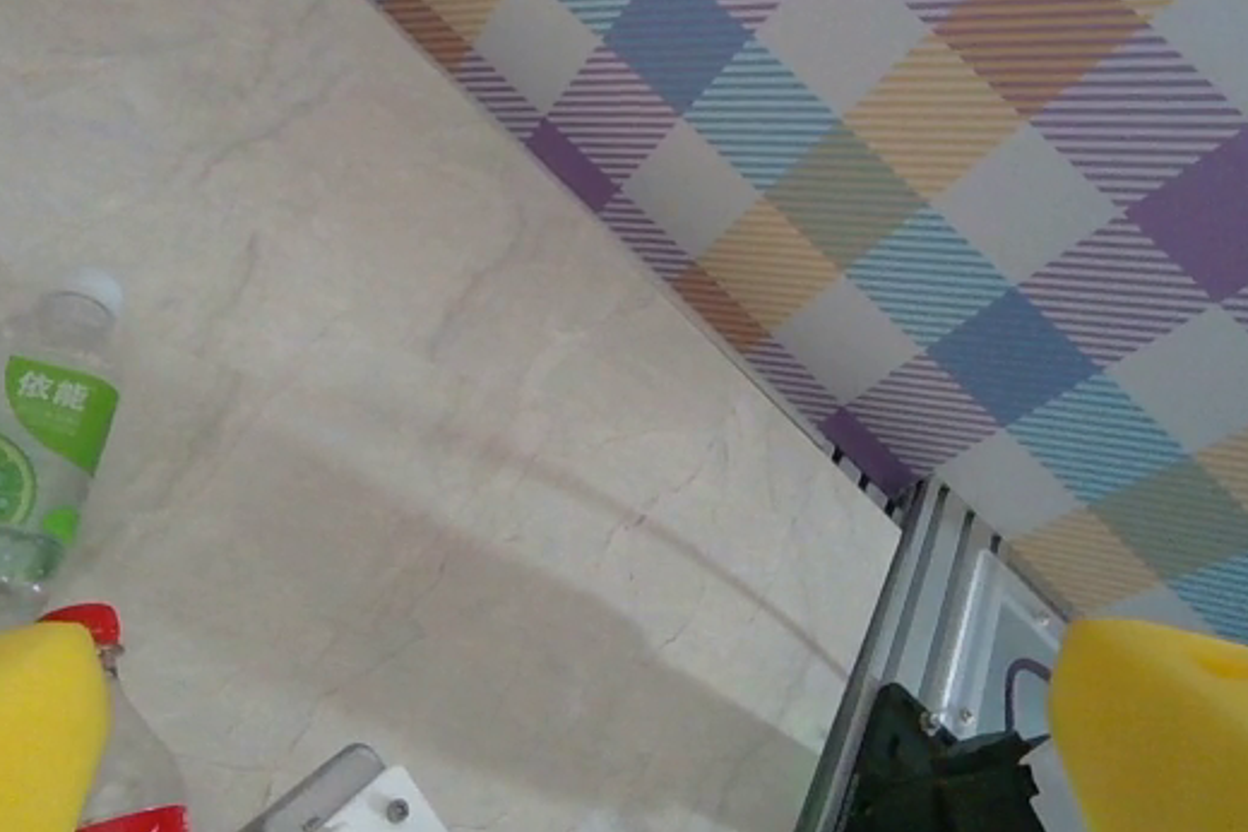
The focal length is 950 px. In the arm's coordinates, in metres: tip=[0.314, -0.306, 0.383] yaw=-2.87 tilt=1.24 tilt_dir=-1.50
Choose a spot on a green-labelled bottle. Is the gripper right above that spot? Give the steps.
Green-labelled bottle: pixel (18, 470)
Where the gripper would land: below the picture
Offset right in the picture ≈ -0.075 m
Offset up in the picture ≈ 0.163 m
Picture right, in the arm's axes = (cos(yaw), sin(yaw)) = (cos(-2.87), sin(-2.87)) = (-0.963, -0.268)
Picture up, in the arm's axes = (-sin(yaw), cos(yaw)) = (0.268, -0.963)
Move = offset right × picture right + offset up × picture up = -0.075 × (-0.963, -0.268) + 0.163 × (0.268, -0.963) = (0.116, -0.137) m
Goal = tip + move = (0.314, -0.306) + (0.116, -0.137) = (0.430, -0.443) m
Distance to move = √(0.116² + (-0.137)²) = 0.180 m
Lined up (within 0.02 m)? 0.180 ≥ 0.02, so no
